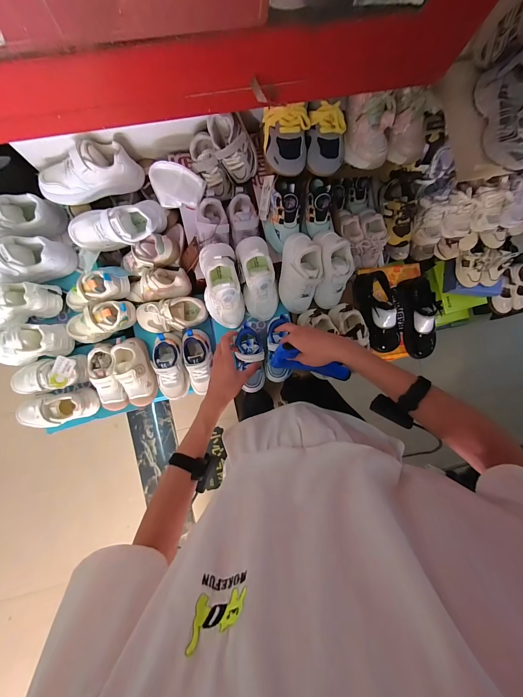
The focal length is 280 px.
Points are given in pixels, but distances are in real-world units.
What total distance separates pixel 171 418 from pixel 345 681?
1.256 m

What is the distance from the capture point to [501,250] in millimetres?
1120

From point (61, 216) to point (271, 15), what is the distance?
67.4 cm

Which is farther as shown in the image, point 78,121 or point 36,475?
point 36,475

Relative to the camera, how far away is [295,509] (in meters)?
0.310

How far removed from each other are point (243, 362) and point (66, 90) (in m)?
0.492

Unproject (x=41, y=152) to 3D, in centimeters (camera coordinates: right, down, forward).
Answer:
(-48.0, -42.8, 60.6)

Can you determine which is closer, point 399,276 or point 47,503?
point 399,276

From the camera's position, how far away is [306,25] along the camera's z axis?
0.798 feet

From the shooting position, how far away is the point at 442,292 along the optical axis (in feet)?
4.160

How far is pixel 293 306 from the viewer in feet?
2.217

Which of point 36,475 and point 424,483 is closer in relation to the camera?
point 424,483

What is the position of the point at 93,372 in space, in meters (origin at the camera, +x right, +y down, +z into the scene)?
(-0.395, 0.056, 0.652)

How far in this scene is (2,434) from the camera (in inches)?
61.62

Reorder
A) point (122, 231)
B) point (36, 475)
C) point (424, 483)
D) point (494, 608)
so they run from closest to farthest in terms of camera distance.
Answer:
point (494, 608)
point (424, 483)
point (122, 231)
point (36, 475)

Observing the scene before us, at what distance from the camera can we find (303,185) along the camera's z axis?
0.659 meters

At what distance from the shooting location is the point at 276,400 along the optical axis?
54.97 inches

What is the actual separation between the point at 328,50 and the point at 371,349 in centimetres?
60.0

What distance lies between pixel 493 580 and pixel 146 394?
0.669 metres

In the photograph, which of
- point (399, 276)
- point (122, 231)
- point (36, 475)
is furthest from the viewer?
point (36, 475)

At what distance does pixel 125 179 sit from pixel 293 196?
14.90 inches

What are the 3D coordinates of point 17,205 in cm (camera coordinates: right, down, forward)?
(-55.4, -32.5, 63.0)

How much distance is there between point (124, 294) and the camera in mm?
672
